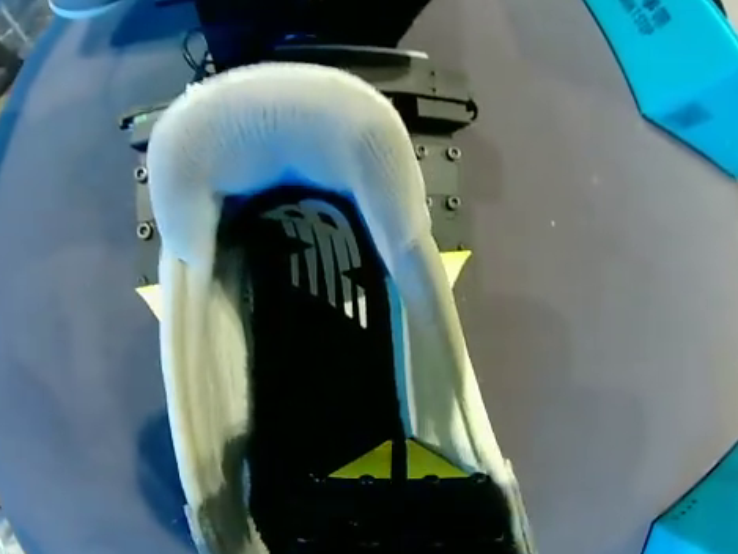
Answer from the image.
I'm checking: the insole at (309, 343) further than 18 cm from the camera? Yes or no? no
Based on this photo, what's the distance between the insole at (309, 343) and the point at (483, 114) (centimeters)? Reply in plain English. Going straight from the insole at (309, 343) to the point at (483, 114) covers 16.6 cm.
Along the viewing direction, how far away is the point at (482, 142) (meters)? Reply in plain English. The point at (482, 142) sits 0.175 m from the camera.
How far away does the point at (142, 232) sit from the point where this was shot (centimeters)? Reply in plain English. In camera coordinates, the point at (142, 232) has a depth of 9.4 cm.
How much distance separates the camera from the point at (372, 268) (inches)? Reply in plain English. The estimated depth of the point at (372, 268) from the camera is 4.7 in.
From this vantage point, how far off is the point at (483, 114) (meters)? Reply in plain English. In this image, the depth of the point at (483, 114) is roughly 0.178 m.
